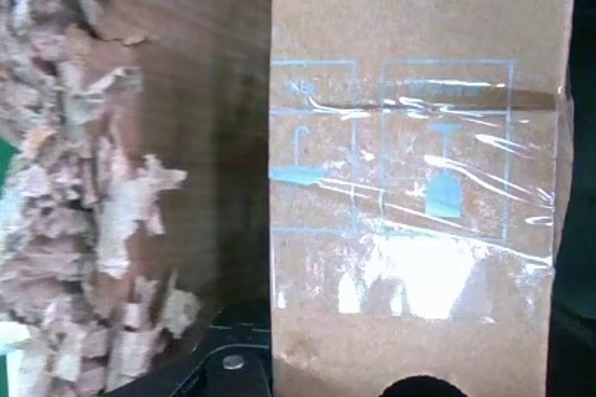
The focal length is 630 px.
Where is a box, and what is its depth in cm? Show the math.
Pixel: (418, 199)
Opposite edges: (269, 234), (558, 239)
Apparent size = √((558 - 269)² + (239 - 234)²) = 289 px
True size ≈ 5.4 cm
Distance = focal length · true size / apparent size = 630 · 5.4 / 289 = 11.8 cm
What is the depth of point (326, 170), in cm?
11.9
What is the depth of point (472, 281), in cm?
11.7
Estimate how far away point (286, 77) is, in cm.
11.9
